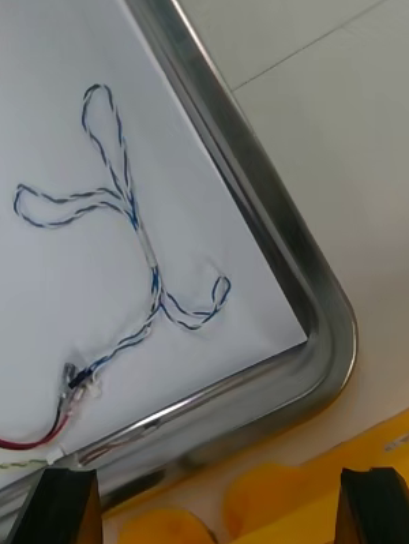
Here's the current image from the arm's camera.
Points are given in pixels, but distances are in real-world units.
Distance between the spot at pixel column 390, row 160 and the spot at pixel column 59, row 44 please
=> 0.168 m
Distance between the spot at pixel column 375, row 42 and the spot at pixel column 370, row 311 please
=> 0.126 m
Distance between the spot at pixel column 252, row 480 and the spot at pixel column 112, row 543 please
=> 0.084 m
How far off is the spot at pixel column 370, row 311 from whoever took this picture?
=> 0.259 m
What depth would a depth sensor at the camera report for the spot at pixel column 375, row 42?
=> 0.237 m
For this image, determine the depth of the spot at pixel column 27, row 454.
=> 0.291 m
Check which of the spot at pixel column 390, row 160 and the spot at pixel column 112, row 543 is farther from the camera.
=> the spot at pixel column 112, row 543
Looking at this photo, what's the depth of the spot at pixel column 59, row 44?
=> 0.254 m
